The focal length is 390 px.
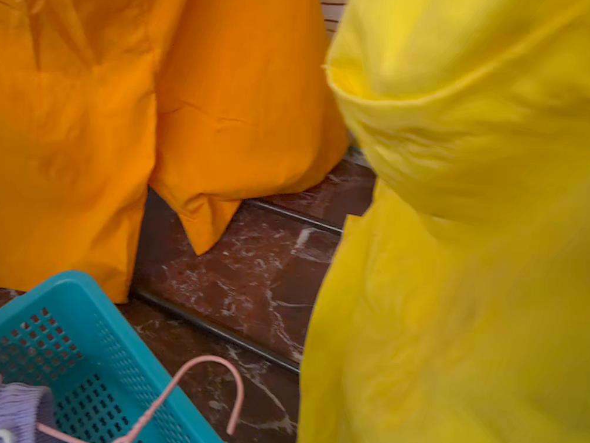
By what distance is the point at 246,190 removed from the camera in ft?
1.67

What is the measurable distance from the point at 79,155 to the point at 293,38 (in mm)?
262

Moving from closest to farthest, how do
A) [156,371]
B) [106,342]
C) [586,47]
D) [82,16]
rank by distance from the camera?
[586,47], [156,371], [82,16], [106,342]

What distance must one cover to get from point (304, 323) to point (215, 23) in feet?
1.01

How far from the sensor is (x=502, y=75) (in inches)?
4.12

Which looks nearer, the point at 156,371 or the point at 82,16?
the point at 156,371

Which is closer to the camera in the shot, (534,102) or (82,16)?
(534,102)

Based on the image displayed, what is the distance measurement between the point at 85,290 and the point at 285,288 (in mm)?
228

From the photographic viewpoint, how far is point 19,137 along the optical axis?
38.1 cm

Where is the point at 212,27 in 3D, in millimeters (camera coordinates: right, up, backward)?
(-88, 181, -414)

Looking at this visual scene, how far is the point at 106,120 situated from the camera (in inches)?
16.45

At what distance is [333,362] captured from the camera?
363 mm

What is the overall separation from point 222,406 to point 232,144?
286 mm

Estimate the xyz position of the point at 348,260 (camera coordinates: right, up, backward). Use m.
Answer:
(0.045, -0.035, -0.377)

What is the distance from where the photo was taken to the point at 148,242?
0.52 meters

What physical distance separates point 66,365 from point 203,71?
333mm

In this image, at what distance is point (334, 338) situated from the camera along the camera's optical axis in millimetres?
370

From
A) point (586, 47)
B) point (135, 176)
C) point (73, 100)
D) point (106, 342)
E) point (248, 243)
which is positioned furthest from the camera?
point (248, 243)

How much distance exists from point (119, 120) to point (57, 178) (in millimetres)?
96

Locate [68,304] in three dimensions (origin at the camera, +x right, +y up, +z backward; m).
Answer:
(-0.227, -0.076, -0.355)

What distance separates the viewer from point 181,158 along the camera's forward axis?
0.47m

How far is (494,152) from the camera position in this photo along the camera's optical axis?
4.92 inches
